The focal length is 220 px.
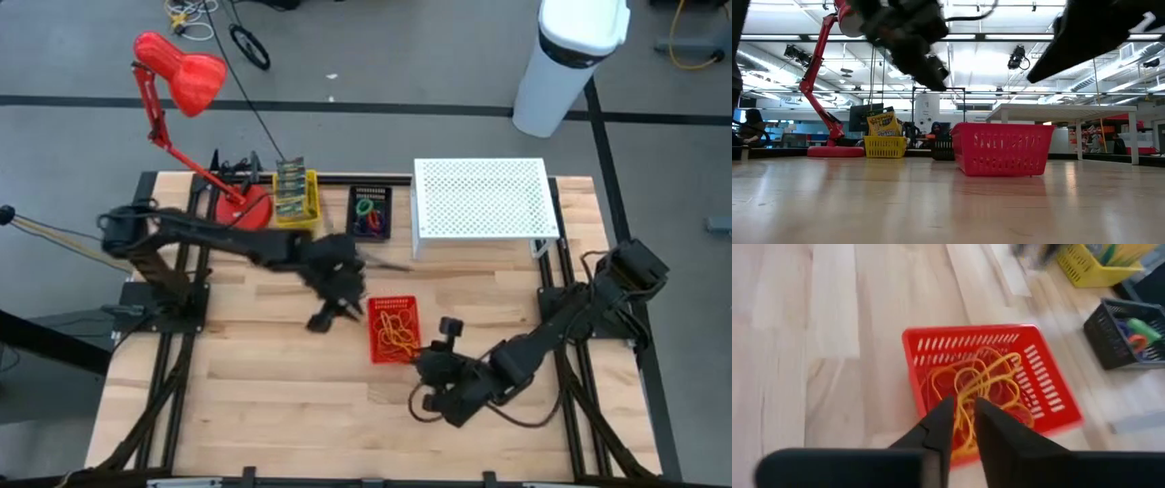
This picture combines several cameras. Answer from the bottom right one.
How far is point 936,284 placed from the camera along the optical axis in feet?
0.993

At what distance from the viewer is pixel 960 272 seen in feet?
1.090

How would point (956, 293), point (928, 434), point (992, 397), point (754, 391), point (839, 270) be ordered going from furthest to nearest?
point (956, 293) > point (839, 270) > point (992, 397) > point (754, 391) > point (928, 434)

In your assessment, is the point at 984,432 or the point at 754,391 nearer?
the point at 984,432

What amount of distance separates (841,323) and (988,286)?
22.2 centimetres

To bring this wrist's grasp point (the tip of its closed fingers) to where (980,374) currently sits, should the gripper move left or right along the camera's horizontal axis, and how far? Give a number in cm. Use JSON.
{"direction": "right", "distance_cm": 2.4}

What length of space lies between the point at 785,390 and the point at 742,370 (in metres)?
0.039

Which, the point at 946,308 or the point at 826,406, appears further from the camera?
the point at 946,308

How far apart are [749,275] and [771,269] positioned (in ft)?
0.067

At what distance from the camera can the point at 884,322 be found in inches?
9.81

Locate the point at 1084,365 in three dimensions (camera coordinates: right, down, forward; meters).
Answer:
(0.208, -0.004, 0.329)

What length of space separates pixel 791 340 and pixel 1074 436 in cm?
32.6

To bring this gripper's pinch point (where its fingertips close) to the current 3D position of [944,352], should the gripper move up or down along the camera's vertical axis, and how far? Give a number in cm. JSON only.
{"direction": "up", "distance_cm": 3.4}

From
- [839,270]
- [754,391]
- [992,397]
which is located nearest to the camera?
[754,391]

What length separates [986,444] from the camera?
0.084 metres

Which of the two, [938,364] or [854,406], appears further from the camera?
[938,364]

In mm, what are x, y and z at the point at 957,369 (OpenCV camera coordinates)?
(11, 1, 237)

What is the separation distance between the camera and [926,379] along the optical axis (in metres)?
0.225

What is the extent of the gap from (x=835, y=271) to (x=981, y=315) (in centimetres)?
19.1

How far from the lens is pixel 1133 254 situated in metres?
0.405

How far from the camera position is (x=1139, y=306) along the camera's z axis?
36.3 cm

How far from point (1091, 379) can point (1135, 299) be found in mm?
266

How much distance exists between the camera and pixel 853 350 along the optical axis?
0.222 m

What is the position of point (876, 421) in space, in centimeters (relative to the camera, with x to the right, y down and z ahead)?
(-6.4, 4.9, 19.9)

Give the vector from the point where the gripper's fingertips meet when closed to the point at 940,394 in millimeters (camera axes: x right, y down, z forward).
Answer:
(-17, 9, 115)

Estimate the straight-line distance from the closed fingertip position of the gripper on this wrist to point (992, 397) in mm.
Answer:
135

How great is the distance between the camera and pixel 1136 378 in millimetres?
356
